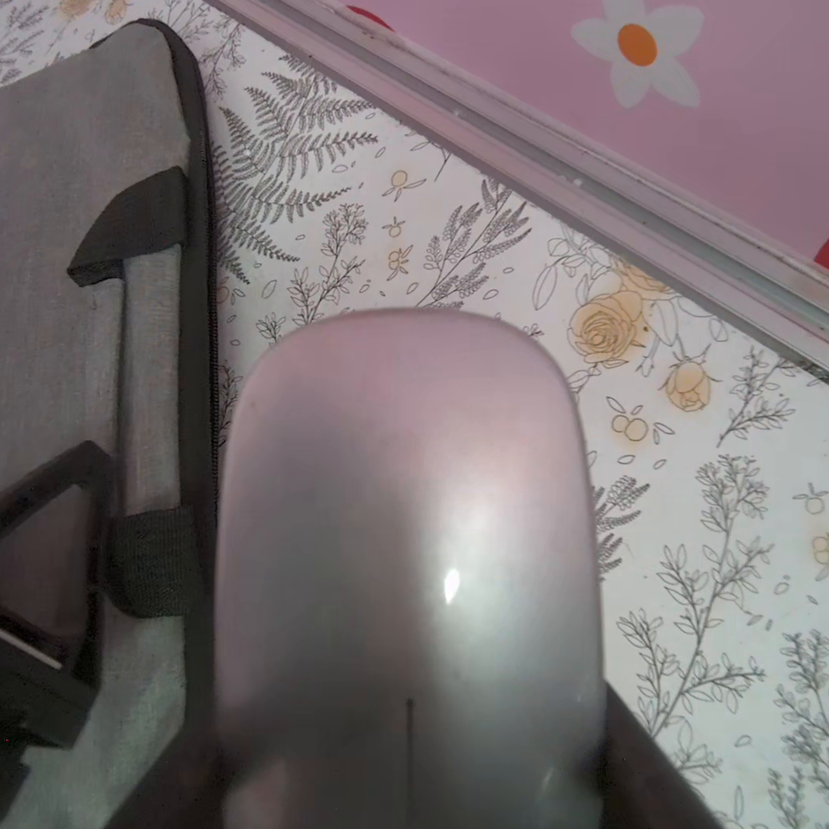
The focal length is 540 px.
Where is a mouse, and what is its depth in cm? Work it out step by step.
Location: (410, 631)
Edges: (214, 604), (599, 604)
Span in pixels = 599 - 214 = 385 px
Physical span: about 5.5 cm
Depth = focal length * physical span / span in pixels = 540 * 5.5 / 385 = 7.7 cm
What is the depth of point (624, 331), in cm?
23.0
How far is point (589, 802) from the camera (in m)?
0.073
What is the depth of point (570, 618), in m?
0.077
